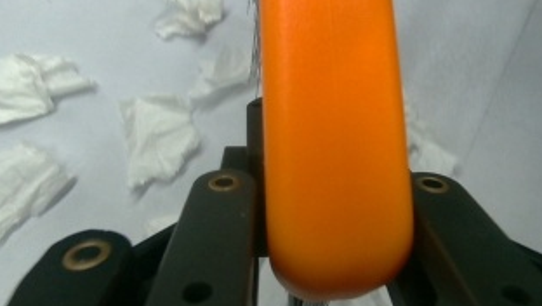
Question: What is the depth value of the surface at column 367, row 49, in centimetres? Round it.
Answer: The camera is 7 cm from the surface at column 367, row 49.

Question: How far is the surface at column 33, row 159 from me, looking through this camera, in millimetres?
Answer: It's 200 mm away.

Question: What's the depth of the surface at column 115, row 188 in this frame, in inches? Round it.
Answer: Maybe 8 in.

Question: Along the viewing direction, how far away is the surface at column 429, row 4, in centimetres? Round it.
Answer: I'd say 25 cm.

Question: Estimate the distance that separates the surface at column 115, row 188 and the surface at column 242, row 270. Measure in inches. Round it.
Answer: It comes to 6 in.

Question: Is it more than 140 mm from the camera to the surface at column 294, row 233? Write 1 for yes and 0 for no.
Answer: 0

